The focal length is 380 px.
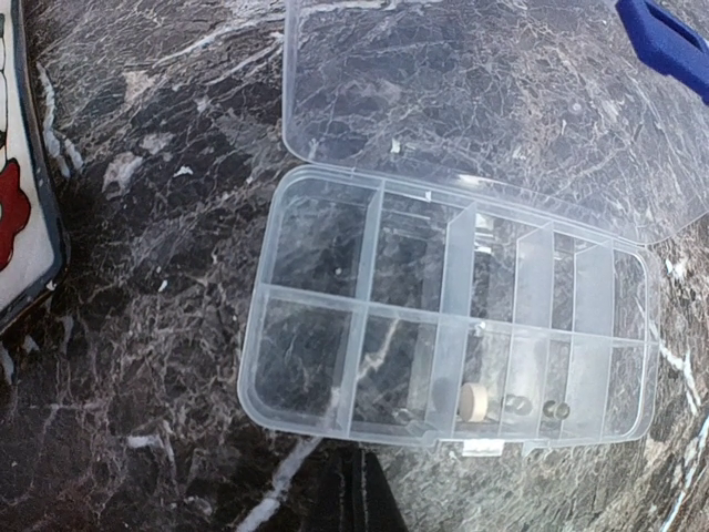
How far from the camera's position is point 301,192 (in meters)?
0.11

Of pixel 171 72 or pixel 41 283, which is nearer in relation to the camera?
pixel 41 283

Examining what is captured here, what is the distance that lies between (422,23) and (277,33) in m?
0.06

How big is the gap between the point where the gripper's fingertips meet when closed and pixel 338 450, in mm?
7

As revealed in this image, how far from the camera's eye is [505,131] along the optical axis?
0.407 feet

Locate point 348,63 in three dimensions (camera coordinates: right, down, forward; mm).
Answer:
(1, -72, 122)

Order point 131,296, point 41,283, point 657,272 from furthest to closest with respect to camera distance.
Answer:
point 657,272 > point 131,296 > point 41,283

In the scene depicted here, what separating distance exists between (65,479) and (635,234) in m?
0.22

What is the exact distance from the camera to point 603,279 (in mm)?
117

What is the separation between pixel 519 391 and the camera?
4.08 inches

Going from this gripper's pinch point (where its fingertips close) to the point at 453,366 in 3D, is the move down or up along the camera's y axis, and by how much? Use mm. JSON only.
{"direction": "up", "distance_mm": 26}

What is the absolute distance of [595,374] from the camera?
0.11 meters

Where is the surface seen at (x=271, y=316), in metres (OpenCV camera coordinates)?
(-0.020, 0.013, 0.100)

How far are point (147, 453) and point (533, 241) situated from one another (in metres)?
0.14

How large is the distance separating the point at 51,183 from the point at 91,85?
0.05 metres

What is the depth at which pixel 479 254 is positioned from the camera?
11.1 cm

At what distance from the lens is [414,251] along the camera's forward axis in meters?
0.11

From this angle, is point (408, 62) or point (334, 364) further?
point (408, 62)

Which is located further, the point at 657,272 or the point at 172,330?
the point at 657,272

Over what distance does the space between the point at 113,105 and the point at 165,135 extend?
0.03m

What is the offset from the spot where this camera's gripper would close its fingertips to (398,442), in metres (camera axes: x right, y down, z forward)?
(0.012, -0.007, 0.002)

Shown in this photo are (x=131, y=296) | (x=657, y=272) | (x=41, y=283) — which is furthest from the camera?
(x=657, y=272)

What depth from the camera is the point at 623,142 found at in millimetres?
133

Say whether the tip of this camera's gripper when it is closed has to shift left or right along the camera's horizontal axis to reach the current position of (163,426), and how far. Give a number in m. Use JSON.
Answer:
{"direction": "left", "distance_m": 0.053}

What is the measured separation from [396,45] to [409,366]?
11.4cm

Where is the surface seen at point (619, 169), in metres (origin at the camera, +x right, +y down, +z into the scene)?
(0.117, -0.042, 0.129)

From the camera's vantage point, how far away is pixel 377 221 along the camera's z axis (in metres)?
0.11
